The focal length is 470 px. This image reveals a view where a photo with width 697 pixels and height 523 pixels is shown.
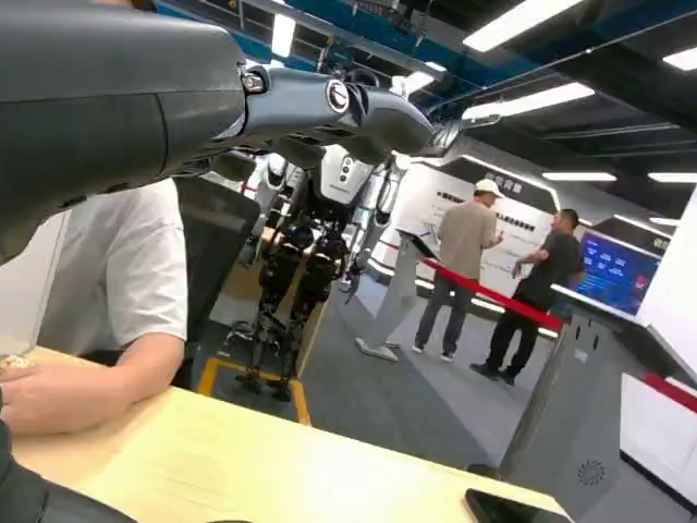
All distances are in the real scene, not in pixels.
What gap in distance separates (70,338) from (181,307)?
18.8 centimetres

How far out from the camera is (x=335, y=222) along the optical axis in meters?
2.195

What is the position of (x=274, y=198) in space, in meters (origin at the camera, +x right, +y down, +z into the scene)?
(-0.331, -0.279, 2.066)

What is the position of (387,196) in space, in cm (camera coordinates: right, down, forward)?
(18.0, -31.0, 226.3)

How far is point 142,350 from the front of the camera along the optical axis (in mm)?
554

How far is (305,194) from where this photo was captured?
6.998 feet

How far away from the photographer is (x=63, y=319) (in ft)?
2.109

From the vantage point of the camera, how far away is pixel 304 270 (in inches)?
88.19

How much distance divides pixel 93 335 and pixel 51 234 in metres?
0.219

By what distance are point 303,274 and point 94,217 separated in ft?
5.377

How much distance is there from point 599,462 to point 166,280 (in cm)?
155.5

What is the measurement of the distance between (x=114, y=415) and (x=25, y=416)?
0.098 meters

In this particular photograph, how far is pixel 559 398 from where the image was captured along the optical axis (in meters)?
1.598

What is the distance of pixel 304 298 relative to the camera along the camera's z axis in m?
2.302

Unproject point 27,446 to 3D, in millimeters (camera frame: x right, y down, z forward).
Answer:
(-292, 169, 399)

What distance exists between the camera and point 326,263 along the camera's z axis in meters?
2.205

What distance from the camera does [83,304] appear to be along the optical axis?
65.2cm
